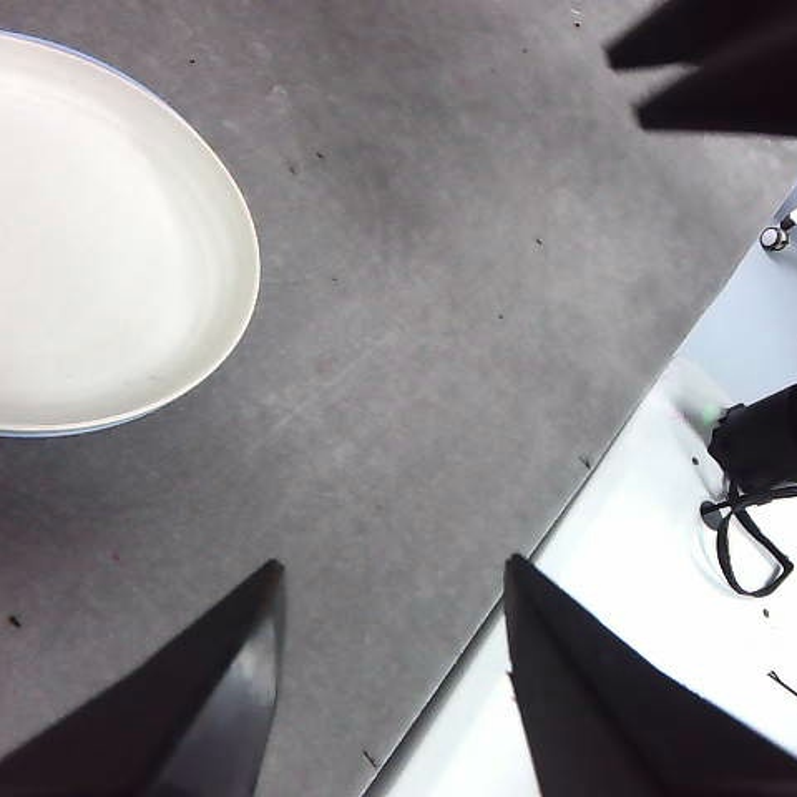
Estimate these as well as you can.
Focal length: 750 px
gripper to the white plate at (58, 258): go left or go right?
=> Hmm, left.
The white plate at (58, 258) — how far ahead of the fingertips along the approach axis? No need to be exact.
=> Estimated 23 centimeters.
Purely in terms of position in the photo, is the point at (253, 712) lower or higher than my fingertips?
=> In the photo, the point at (253, 712) appears lower than the fingertips.
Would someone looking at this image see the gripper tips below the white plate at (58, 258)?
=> Yes.
